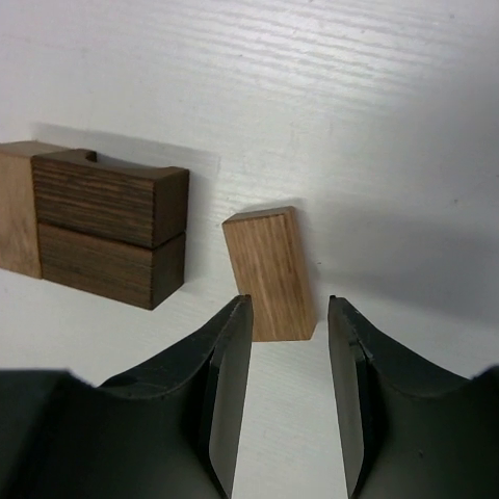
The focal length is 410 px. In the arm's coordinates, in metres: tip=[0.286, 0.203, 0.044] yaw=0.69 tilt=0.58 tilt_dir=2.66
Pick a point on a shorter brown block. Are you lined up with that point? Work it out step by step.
Shorter brown block: at (136, 276)
Spot straight below the gripper: (288, 305)
Error right in the picture ≈ -0.073 m
Error up in the picture ≈ -0.002 m
Picture right, in the arm's axes = (cos(yaw), sin(yaw)) = (cos(0.69), sin(0.69)) = (0.771, 0.637)
Picture up, in the arm's axes = (-sin(yaw), cos(yaw)) = (-0.637, 0.771)
Move = error right × picture right + error up × picture up = -0.073 × (0.771, 0.637) + (-0.002) × (-0.637, 0.771) = (-0.055, -0.048) m
Target = tip + move = (0.286, 0.203) + (-0.055, -0.048) = (0.231, 0.155) m
Distance to move = √((-0.055)² + (-0.048)²) = 0.073 m
Lined up (within 0.02 m)? 0.073 ≥ 0.02, so no
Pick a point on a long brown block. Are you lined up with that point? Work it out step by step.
Long brown block: at (4, 163)
Spot straight below the gripper: (288, 305)
Error right in the picture ≈ -0.132 m
Error up in the picture ≈ 0.046 m
Picture right, in the arm's axes = (cos(yaw), sin(yaw)) = (cos(0.69), sin(0.69)) = (0.771, 0.637)
Picture up, in the arm's axes = (-sin(yaw), cos(yaw)) = (-0.637, 0.771)
Move = error right × picture right + error up × picture up = -0.132 × (0.771, 0.637) + 0.046 × (-0.637, 0.771) = (-0.131, -0.049) m
Target = tip + move = (0.286, 0.203) + (-0.131, -0.049) = (0.155, 0.154) m
Distance to move = √((-0.131)² + (-0.049)²) = 0.140 m
Lined up (within 0.02 m)? 0.140 ≥ 0.02, so no
